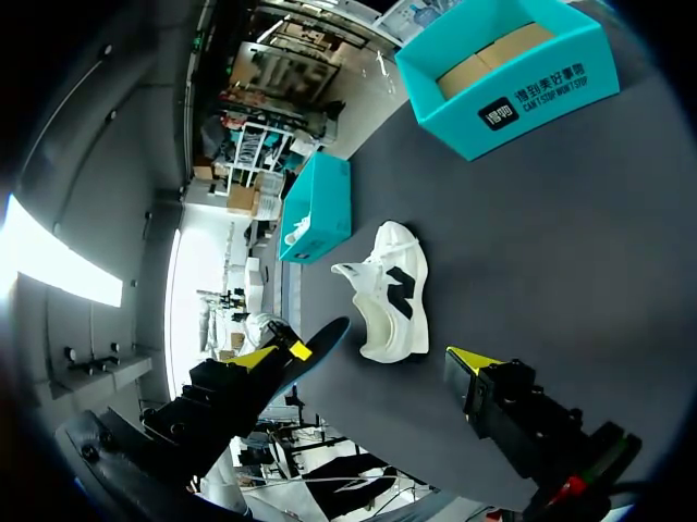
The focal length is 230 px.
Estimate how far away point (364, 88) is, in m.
2.55
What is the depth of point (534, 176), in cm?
25.9
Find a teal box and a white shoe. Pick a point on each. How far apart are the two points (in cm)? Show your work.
Teal box: at (320, 193), depth ≈ 66.6 cm
White shoe: at (388, 282), depth ≈ 41.2 cm
Gap across the image ≈ 31.0 cm
Depth gap = 66.6 − 41.2 = 25.4 cm
Distance = √(gap across the image² + depth gap²) = √(31.0² + 25.4²) = 40.1 cm
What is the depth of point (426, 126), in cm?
29.1
